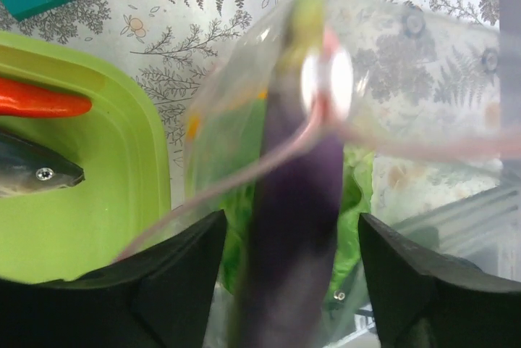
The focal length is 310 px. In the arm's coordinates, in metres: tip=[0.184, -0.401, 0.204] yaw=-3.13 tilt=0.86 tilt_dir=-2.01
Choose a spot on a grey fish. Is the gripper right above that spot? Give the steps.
Grey fish: pixel (22, 169)
Where the gripper would land: (290, 216)
Offset right in the picture ~ -0.138 m
Offset up in the picture ~ 0.015 m
Picture right, in the arm's axes = (cos(yaw), sin(yaw)) = (cos(-3.13), sin(-3.13)) = (-1.000, -0.012)
Picture up, in the arm's axes = (-sin(yaw), cos(yaw)) = (0.012, -1.000)
Move = offset right * picture right + offset up * picture up = -0.138 * (-1.000, -0.012) + 0.015 * (0.012, -1.000) = (0.138, -0.013) m
Target = tip + move = (0.184, -0.401) + (0.138, -0.013) = (0.322, -0.414) m
Distance to move = sqrt(0.138**2 + (-0.013)**2) = 0.139 m
Lined up (within 0.02 m)? 0.139 >= 0.02, so no
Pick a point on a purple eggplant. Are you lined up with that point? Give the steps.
Purple eggplant: pixel (305, 174)
Where the gripper would land: (290, 216)
Offset right in the picture ~ 0.001 m
Offset up in the picture ~ 0.022 m
Picture right, in the arm's axes = (cos(yaw), sin(yaw)) = (cos(-3.13), sin(-3.13)) = (-1.000, -0.012)
Picture up, in the arm's axes = (-sin(yaw), cos(yaw)) = (0.012, -1.000)
Move = offset right * picture right + offset up * picture up = 0.001 * (-1.000, -0.012) + 0.022 * (0.012, -1.000) = (-0.001, -0.022) m
Target = tip + move = (0.184, -0.401) + (-0.001, -0.022) = (0.183, -0.423) m
Distance to move = sqrt((-0.001)**2 + (-0.022)**2) = 0.022 m
Lined up (within 0.02 m)? 0.022 >= 0.02, so no
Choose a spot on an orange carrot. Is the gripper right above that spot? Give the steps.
Orange carrot: pixel (30, 102)
Where the gripper would land: (290, 216)
Offset right in the picture ~ -0.133 m
Offset up in the picture ~ 0.064 m
Picture right, in the arm's axes = (cos(yaw), sin(yaw)) = (cos(-3.13), sin(-3.13)) = (-1.000, -0.012)
Picture up, in the arm's axes = (-sin(yaw), cos(yaw)) = (0.012, -1.000)
Move = offset right * picture right + offset up * picture up = -0.133 * (-1.000, -0.012) + 0.064 * (0.012, -1.000) = (0.134, -0.062) m
Target = tip + move = (0.184, -0.401) + (0.134, -0.062) = (0.318, -0.463) m
Distance to move = sqrt(0.134**2 + (-0.062)**2) = 0.148 m
Lined up (within 0.02 m)? 0.148 >= 0.02, so no
